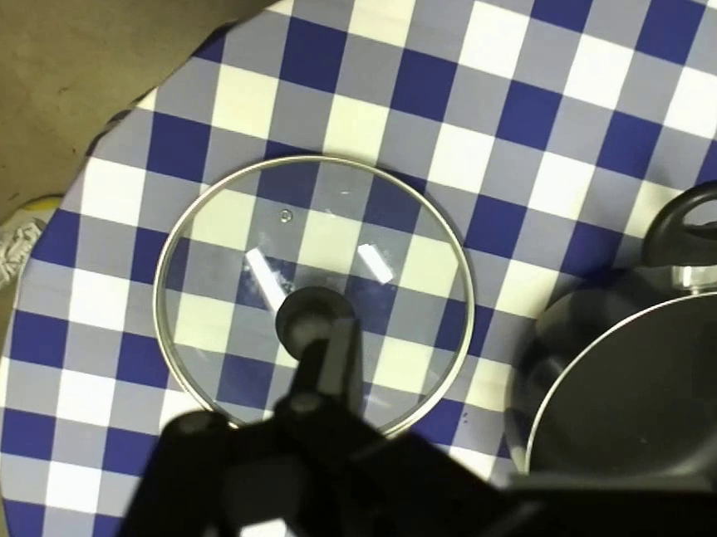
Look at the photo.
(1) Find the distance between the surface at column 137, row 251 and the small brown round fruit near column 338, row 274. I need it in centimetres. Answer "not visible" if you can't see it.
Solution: not visible
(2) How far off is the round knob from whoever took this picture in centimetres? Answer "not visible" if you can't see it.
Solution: I'd say 42.8 centimetres.
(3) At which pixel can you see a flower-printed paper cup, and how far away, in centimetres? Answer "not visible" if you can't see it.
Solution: not visible
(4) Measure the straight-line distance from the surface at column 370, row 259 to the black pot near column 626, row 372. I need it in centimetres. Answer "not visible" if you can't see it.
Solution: Somewhere around 22.4 centimetres.
